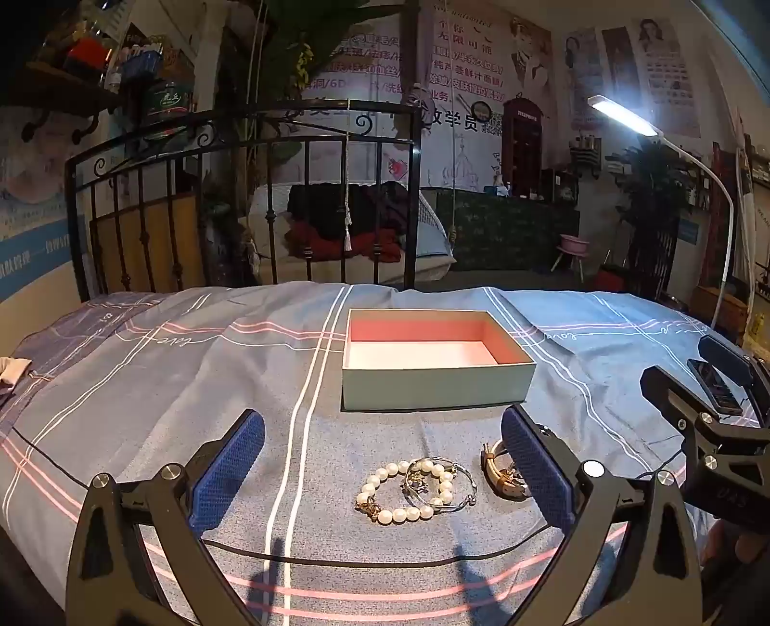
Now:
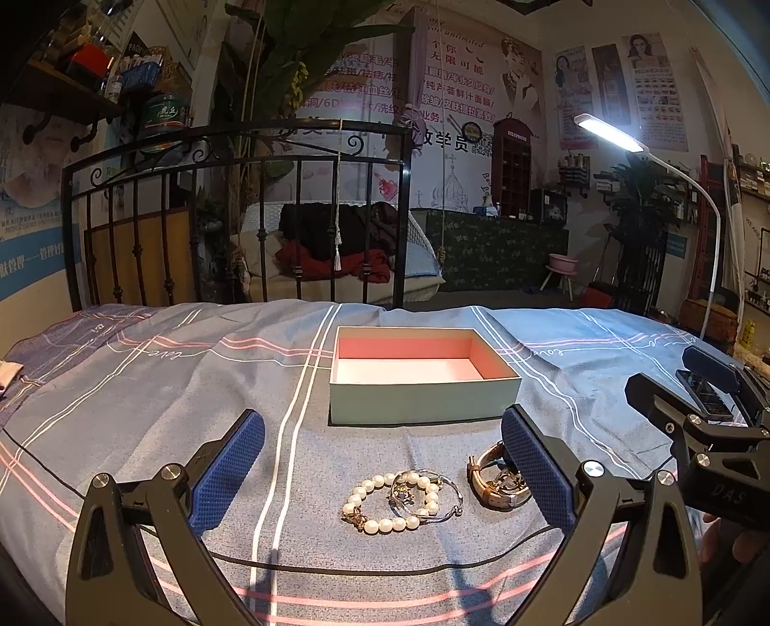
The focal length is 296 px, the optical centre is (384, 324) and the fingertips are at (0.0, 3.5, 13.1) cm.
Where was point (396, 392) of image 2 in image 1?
[409, 377]
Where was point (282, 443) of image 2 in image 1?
[294, 430]
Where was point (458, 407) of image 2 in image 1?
[472, 392]
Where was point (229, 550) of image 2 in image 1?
[242, 543]
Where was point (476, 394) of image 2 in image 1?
[490, 380]
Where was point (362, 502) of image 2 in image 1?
[376, 491]
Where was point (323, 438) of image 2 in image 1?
[335, 425]
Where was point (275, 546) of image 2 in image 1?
[288, 538]
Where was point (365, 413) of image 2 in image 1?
[378, 399]
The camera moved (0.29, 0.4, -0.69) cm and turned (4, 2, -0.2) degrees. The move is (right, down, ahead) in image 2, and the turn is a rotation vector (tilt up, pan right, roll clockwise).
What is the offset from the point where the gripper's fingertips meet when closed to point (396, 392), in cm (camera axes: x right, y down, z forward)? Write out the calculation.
Match in image 1: (409, 377)
Lens distortion: small
Corrected for the turn = (409, 377) rotated by (-4, -2, 0.2) degrees = (399, 399)
Shift in y = 399 - 392 = 7 px, too small to triangulate
Depth: about 27.1 cm
Right of the camera: about 1.1 cm
Down from the camera: about 6.4 cm
Offset = (right, down, depth) - fingertips = (1.1, 6.4, 27.1) - (0.0, 3.5, 13.1) = (1.1, 2.9, 14.0) cm
If I closed now, would that point be between the fingertips? no
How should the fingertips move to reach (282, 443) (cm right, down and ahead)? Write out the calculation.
Match in image 1: (294, 430)
Lens distortion: too large to triangulate
Depth: about 23.3 cm
Right of the camera: about -8.9 cm
Down from the camera: about 10.4 cm
Offset = (right, down, depth) - fingertips = (-8.9, 10.4, 23.3) - (0.0, 3.5, 13.1) = (-8.9, 6.9, 10.2) cm
If I closed now, would that point be between the fingertips? no
